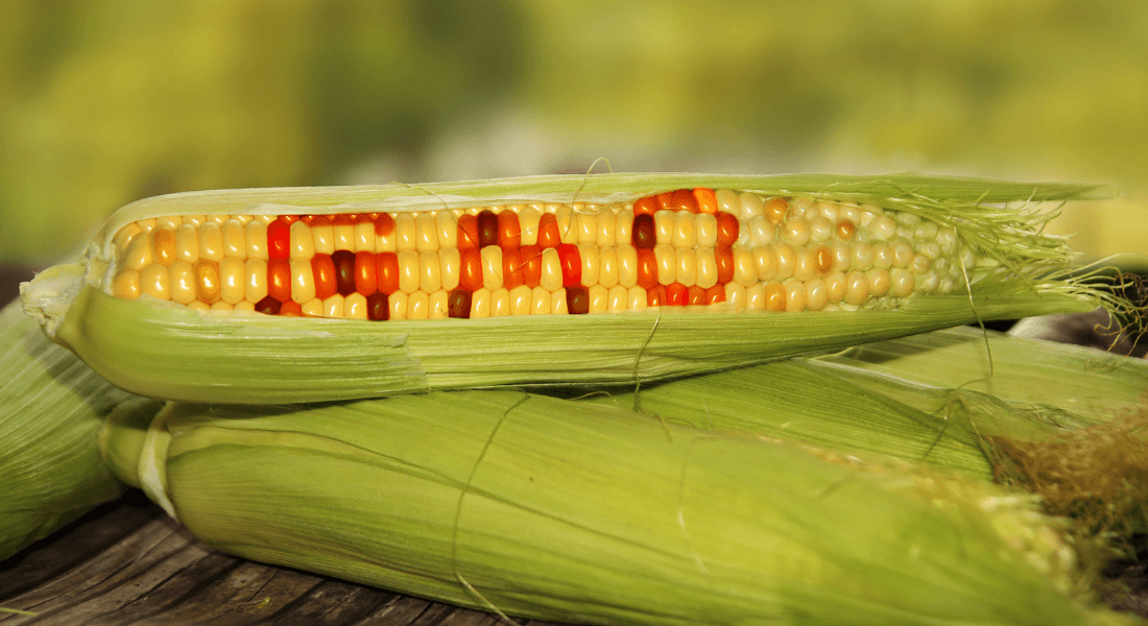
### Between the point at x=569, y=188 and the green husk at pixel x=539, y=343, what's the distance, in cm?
I get 3.7 cm.

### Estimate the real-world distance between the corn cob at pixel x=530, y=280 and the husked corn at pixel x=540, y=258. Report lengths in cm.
0.5 cm or so.

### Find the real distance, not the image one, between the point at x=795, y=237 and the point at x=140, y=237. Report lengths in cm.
I get 13.5 cm.

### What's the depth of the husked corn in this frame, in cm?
The camera is 15.5 cm from the husked corn.

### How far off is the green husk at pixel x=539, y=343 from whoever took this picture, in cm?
It's about 15.2 cm away.

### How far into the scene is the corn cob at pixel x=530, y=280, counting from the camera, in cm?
About 15.5 cm from the camera.

